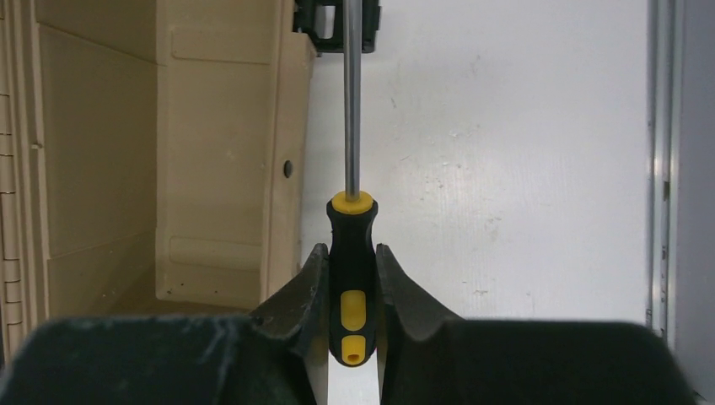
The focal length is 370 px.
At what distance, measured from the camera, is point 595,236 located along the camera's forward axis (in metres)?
0.448

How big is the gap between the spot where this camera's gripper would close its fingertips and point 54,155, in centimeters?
32.2

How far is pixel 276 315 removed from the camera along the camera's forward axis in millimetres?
77

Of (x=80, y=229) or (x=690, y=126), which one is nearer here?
(x=80, y=229)

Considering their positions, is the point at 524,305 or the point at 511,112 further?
the point at 524,305

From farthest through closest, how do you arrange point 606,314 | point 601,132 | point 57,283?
point 606,314 → point 601,132 → point 57,283

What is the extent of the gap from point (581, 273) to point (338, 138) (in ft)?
1.146

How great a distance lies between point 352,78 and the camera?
0.115m

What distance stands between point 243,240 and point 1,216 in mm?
231

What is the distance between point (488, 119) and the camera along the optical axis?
1.430ft

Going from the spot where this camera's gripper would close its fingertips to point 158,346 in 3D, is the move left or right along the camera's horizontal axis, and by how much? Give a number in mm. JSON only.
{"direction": "left", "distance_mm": 17}

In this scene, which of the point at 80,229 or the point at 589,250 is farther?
the point at 589,250

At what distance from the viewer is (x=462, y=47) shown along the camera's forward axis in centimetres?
42.5

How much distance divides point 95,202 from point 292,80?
0.834 ft

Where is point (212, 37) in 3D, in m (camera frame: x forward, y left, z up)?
(0.439, 0.177, 0.204)

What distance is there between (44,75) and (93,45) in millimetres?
65

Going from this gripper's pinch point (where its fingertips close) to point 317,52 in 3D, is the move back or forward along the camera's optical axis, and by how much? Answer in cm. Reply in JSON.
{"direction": "forward", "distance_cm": 16.5}

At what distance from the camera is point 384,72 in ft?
1.428

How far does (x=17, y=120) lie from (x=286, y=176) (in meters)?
0.228

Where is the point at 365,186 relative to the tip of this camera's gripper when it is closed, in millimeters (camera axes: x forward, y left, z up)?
(308, -11, 42)

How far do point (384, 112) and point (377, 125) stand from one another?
1.7 centimetres

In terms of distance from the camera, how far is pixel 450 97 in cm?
43.5

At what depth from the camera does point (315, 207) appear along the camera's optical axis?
0.464m

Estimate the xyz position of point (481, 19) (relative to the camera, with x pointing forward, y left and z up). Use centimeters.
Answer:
(41.9, -14.3, 21.6)

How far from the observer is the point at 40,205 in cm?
31.5

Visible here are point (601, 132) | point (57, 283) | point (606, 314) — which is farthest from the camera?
point (606, 314)

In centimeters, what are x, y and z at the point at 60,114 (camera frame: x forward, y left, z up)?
(32.1, 26.5, 8.1)
